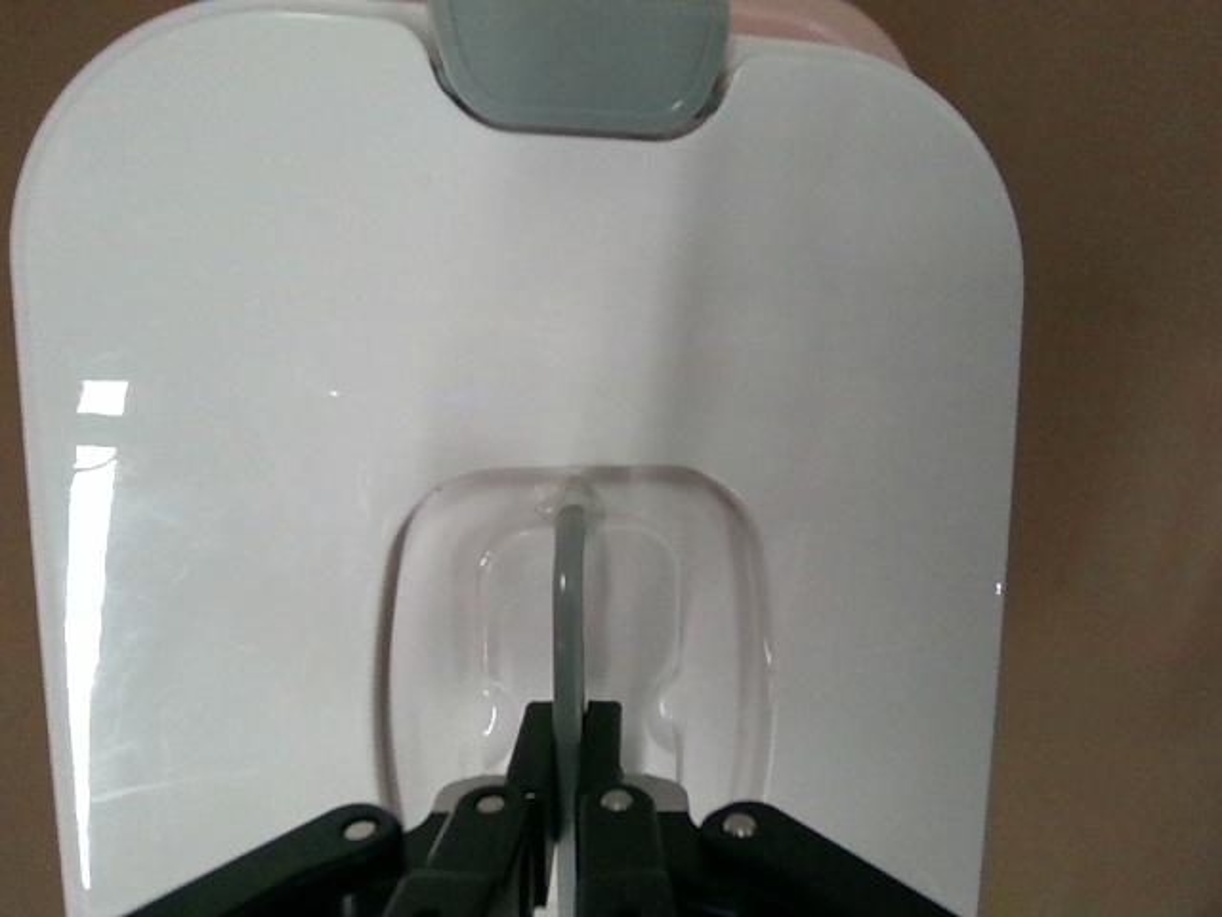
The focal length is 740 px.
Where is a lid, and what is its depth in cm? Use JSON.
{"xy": [249, 383], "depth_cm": 17.9}
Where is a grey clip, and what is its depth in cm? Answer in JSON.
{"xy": [579, 67], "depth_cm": 18.2}
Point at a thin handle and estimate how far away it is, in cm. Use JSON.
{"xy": [569, 612], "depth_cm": 16.5}
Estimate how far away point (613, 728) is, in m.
0.146
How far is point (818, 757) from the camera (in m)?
0.210
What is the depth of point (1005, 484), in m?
0.207
